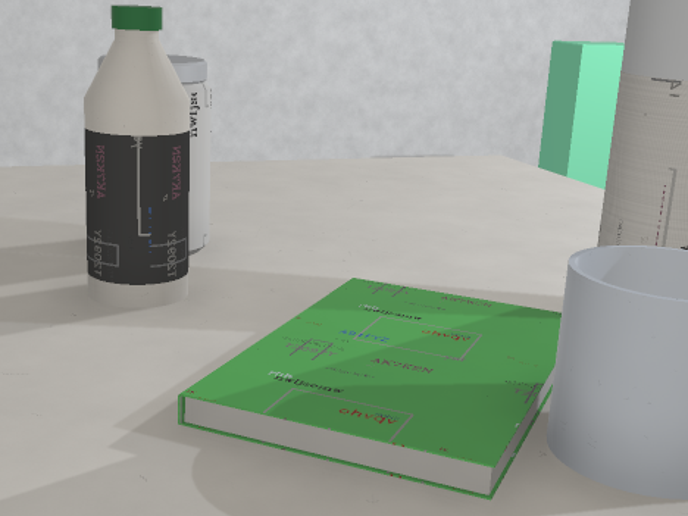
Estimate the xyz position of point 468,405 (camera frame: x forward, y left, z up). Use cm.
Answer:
(46.3, -5.7, -6.8)

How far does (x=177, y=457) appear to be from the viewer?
42.9cm

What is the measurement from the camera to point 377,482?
1.372ft

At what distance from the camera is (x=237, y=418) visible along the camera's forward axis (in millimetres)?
450

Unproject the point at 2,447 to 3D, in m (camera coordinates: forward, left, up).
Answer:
(0.429, 0.148, -0.082)

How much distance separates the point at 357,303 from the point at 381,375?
0.368ft

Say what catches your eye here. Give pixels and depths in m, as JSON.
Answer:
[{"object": "bottle", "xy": [137, 169], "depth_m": 0.593}, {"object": "book", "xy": [390, 384], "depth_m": 0.481}]

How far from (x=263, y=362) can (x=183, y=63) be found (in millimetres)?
277

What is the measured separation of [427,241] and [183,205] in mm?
256

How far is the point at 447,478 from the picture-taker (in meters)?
0.417

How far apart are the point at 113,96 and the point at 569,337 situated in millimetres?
303

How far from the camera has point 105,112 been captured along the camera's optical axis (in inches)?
23.09

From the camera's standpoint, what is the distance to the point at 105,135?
0.590 meters

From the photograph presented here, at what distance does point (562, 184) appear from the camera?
1083 mm

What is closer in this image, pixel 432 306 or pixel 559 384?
pixel 559 384

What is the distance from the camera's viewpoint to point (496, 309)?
60.3 centimetres
